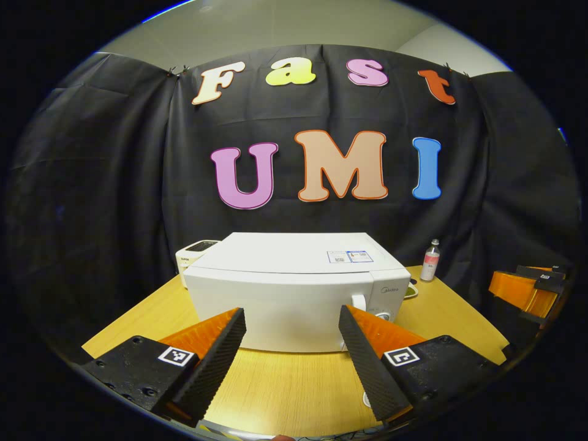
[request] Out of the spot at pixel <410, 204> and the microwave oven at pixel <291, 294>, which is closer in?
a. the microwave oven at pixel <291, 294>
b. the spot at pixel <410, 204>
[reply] a
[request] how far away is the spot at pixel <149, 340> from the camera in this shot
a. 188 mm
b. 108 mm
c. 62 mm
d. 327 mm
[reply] c
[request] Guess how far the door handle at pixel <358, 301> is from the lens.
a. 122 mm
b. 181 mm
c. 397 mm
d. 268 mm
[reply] d
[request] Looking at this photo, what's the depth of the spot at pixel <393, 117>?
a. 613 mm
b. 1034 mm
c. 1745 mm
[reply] a
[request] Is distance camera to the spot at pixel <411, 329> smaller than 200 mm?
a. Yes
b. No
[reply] b
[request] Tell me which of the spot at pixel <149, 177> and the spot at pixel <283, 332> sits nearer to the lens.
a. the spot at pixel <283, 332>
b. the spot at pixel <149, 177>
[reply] a
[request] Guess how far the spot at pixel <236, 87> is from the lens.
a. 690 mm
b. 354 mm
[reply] a
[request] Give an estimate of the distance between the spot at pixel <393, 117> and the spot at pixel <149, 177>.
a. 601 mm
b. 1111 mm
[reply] b
